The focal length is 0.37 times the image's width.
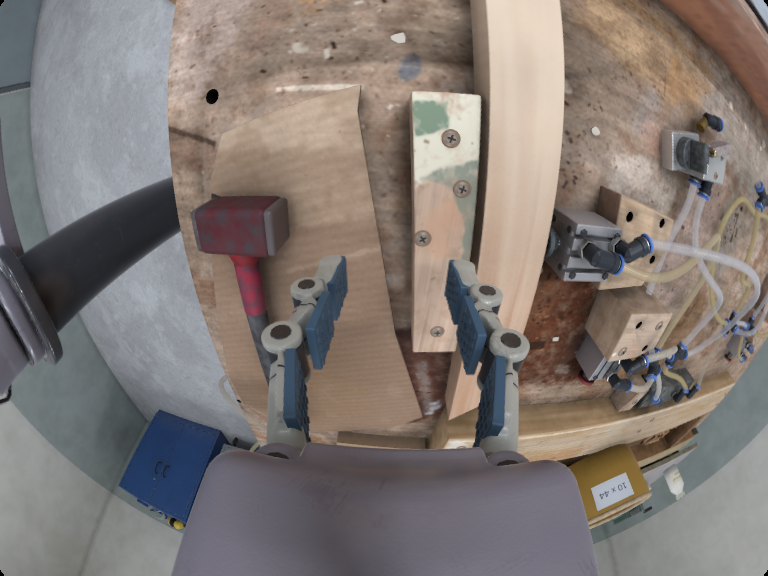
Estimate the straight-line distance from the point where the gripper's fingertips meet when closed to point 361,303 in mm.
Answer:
106

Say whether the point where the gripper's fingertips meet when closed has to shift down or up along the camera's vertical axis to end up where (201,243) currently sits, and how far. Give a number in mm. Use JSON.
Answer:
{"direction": "up", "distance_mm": 34}

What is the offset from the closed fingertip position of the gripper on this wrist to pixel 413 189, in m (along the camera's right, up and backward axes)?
(0.012, 0.062, -0.027)

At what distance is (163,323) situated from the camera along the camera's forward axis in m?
1.349

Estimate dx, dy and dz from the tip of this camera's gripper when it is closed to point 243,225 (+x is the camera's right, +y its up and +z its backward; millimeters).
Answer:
(-98, 43, -30)

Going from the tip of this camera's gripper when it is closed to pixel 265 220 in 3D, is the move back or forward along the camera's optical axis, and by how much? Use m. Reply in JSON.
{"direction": "forward", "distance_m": 0.029}

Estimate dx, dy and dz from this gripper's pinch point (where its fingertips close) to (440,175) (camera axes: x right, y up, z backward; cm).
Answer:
(2.7, 6.9, -2.0)

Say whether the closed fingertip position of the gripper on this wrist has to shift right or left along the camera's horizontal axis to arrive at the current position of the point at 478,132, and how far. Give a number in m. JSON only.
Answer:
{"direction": "right", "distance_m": 0.049}

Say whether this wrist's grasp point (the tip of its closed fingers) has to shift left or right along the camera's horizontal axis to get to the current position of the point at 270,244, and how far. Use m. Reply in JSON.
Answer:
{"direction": "left", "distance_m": 0.081}

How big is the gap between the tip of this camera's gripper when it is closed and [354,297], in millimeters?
105

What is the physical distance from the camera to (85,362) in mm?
1442

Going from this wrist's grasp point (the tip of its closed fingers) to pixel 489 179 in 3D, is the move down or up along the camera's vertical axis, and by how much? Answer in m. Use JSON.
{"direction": "up", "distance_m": 0.066}

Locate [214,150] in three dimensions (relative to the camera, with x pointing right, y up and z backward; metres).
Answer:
(-0.132, 0.107, -0.178)

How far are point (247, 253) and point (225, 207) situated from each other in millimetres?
36

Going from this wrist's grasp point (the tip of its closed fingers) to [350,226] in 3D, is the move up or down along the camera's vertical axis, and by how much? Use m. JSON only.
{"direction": "up", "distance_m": 0.047}

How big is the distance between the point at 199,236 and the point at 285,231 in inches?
2.57

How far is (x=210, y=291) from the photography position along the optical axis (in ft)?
0.815

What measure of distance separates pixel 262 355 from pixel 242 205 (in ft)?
0.476

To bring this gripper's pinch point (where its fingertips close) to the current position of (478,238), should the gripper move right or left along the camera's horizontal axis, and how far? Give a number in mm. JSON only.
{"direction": "right", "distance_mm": 56}

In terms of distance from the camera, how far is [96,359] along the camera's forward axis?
5.190ft
